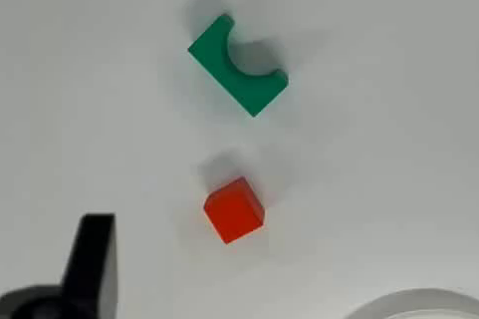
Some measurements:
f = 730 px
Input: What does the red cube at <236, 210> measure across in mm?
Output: A grasp on the red cube at <236, 210> requires a jaw opening of about 35 mm.
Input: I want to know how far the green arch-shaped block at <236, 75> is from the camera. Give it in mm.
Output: The range from the camera to the green arch-shaped block at <236, 75> is 456 mm.
